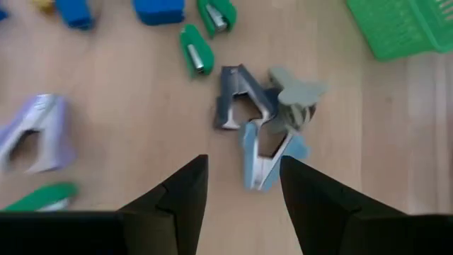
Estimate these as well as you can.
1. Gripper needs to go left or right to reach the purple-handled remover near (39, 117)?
left
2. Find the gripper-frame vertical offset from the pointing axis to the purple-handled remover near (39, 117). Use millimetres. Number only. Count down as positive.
-8
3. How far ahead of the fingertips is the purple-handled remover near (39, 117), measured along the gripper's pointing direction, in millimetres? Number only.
52
